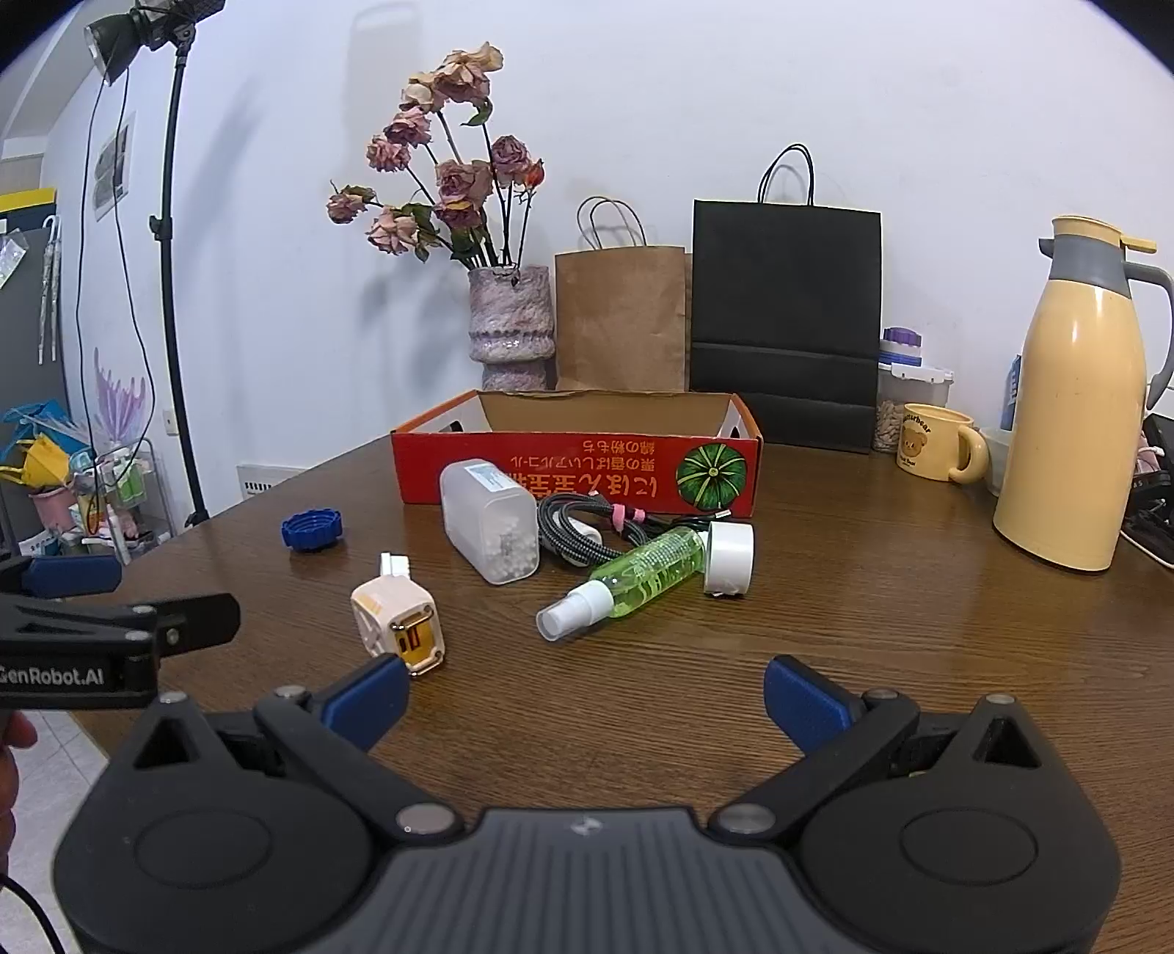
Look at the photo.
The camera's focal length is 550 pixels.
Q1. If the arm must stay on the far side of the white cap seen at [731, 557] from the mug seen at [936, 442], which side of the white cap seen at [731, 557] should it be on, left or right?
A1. Left

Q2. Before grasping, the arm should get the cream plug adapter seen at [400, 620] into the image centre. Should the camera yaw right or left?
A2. Left

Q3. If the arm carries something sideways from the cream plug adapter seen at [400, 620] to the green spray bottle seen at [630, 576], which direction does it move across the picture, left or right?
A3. Right

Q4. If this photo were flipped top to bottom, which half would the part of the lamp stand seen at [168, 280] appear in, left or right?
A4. Left

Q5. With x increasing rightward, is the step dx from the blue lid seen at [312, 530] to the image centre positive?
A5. Yes

